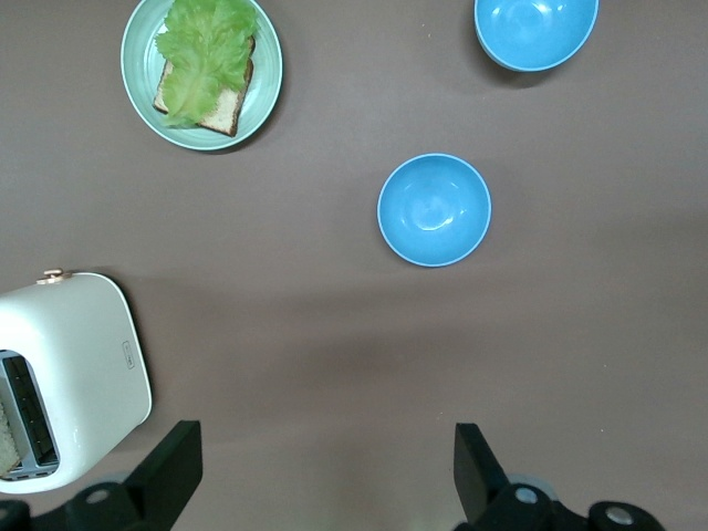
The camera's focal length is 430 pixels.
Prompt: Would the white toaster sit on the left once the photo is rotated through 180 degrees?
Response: no

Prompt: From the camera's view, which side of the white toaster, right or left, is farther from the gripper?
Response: left

